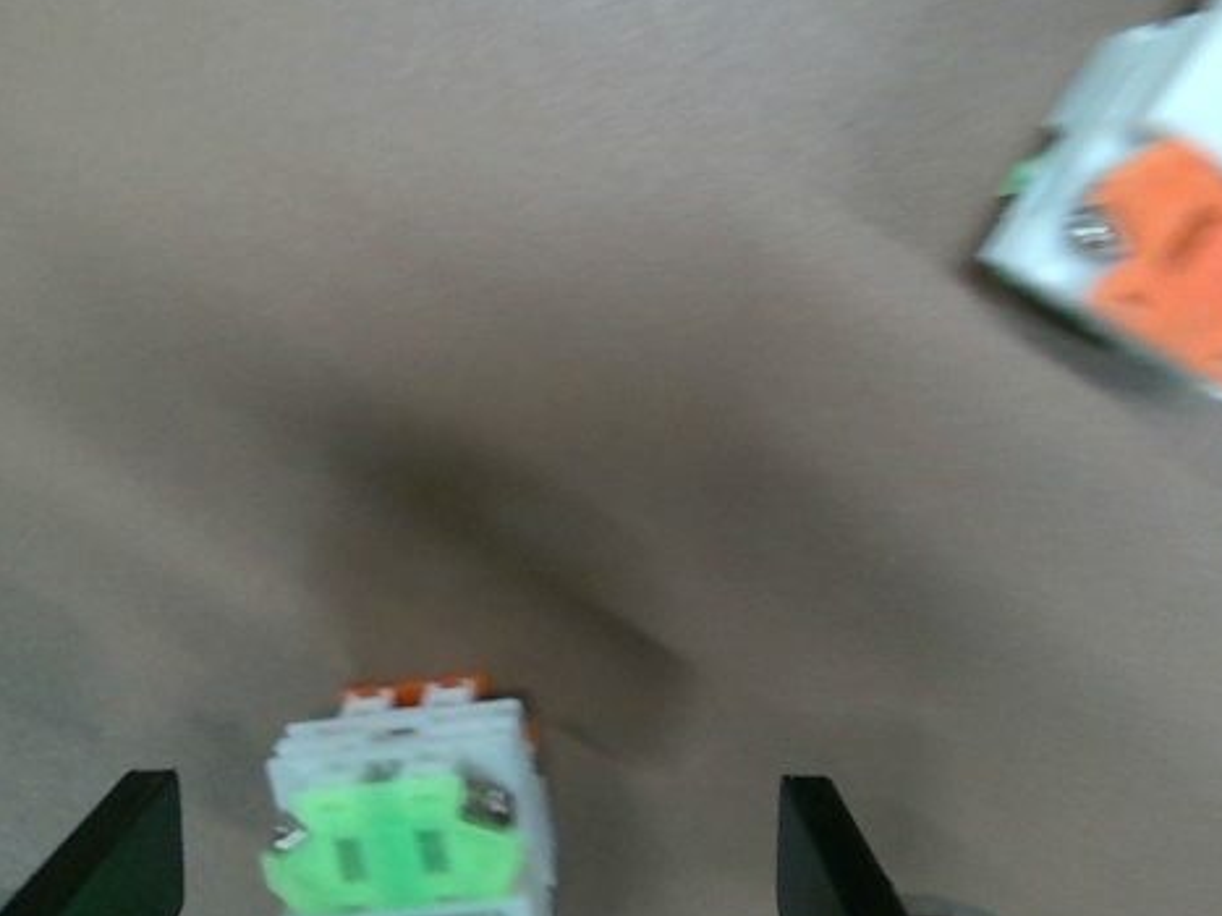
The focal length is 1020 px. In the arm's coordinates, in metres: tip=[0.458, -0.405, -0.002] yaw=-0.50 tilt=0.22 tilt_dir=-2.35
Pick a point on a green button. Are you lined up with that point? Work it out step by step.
Green button: at (404, 878)
Spot straight below the gripper: (483, 797)
Offset right in the image ≈ -0.009 m
Offset up in the image ≈ 0.002 m
Image right, in the arm's axes = (cos(yaw), sin(yaw)) = (cos(-0.50), sin(-0.50)) = (0.878, -0.479)
Image up, in the arm's axes = (-sin(yaw), cos(yaw)) = (0.479, 0.878)
Move = offset right × image right + offset up × image up = -0.009 × (0.878, -0.479) + 0.002 × (0.479, 0.878) = (-0.007, 0.006) m
Target = tip + move = (0.458, -0.405) + (-0.007, 0.006) = (0.451, -0.399) m
Length of the move = √((-0.007)² + 0.006²) = 0.009 m
Lined up (within 0.02 m)? 0.009 < 0.02, so yes
